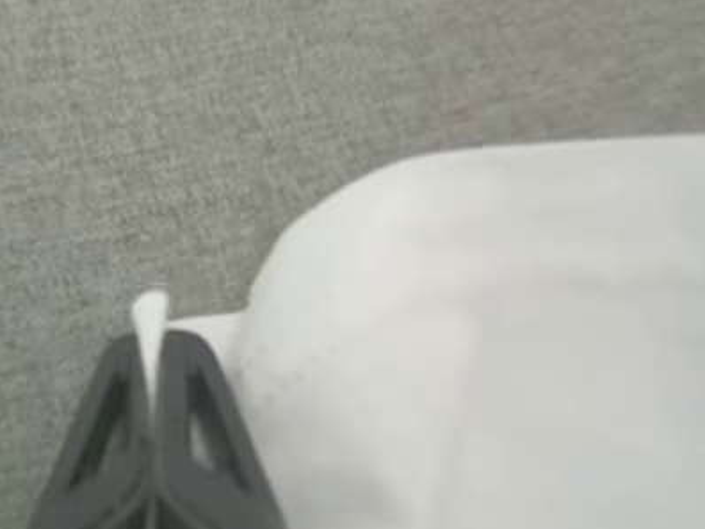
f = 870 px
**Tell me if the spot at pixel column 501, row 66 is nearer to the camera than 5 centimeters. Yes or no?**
No

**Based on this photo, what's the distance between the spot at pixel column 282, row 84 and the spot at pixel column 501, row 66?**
2.9 centimeters

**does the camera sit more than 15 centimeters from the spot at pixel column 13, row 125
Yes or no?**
No

